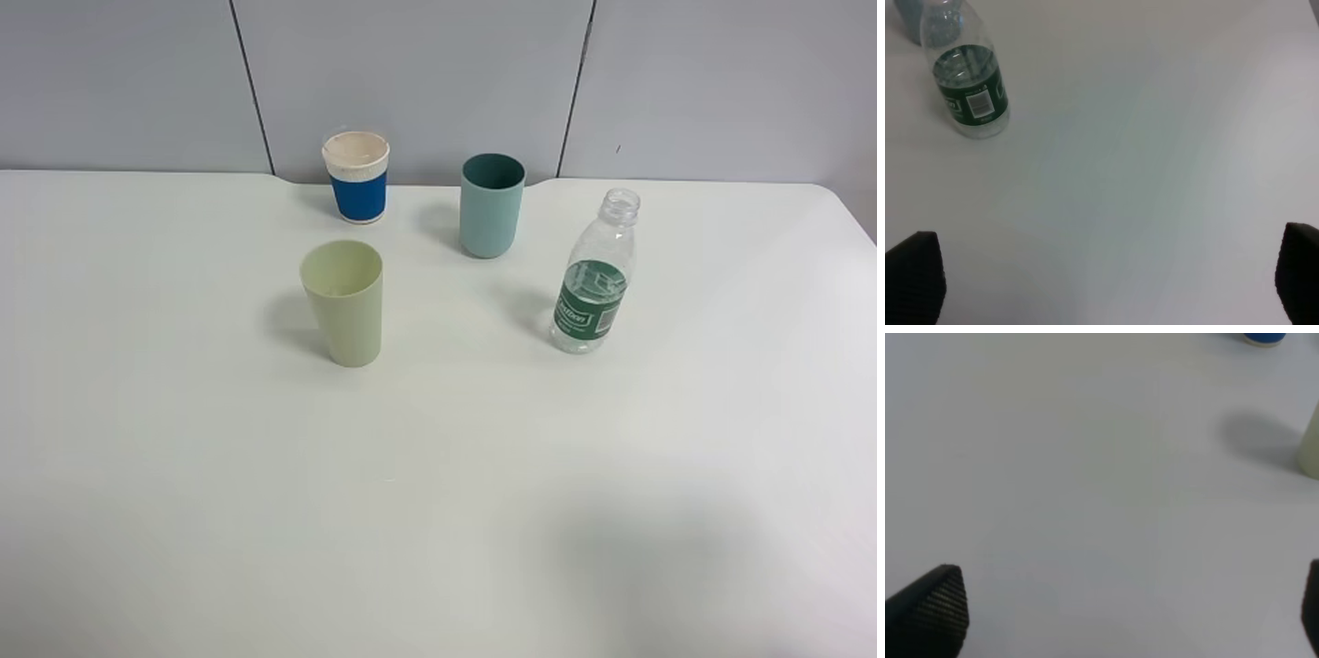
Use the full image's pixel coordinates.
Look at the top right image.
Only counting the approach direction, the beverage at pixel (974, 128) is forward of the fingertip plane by 10.8 in.
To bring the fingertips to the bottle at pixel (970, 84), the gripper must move 4.5 in left, 0.2 in up and 9.7 in forward.
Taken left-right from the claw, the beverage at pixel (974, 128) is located 4.8 in left.
